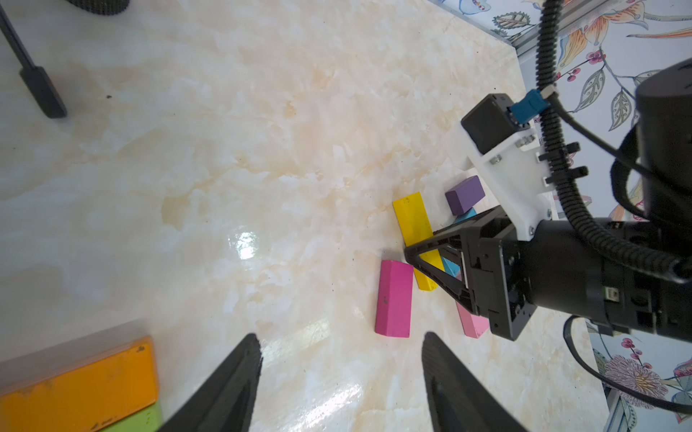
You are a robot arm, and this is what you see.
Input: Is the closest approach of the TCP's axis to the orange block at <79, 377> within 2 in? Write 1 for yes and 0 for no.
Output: 0
